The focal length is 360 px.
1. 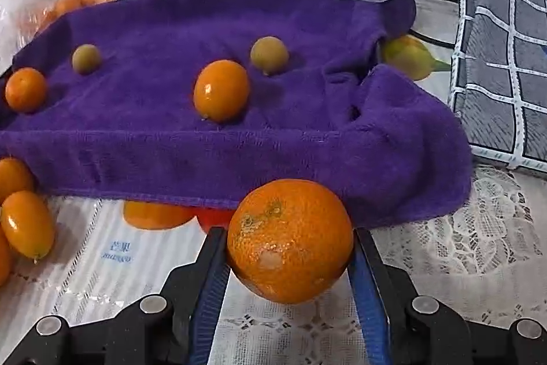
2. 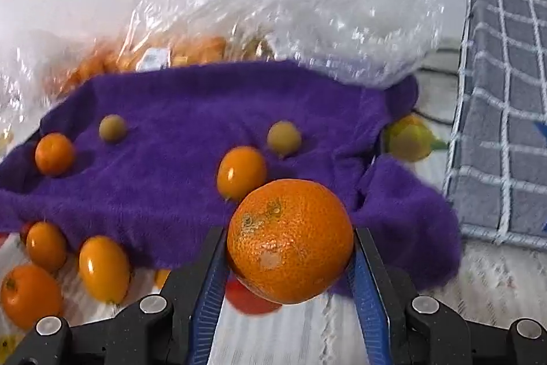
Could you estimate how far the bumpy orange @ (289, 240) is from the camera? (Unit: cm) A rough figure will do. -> 10 centimeters
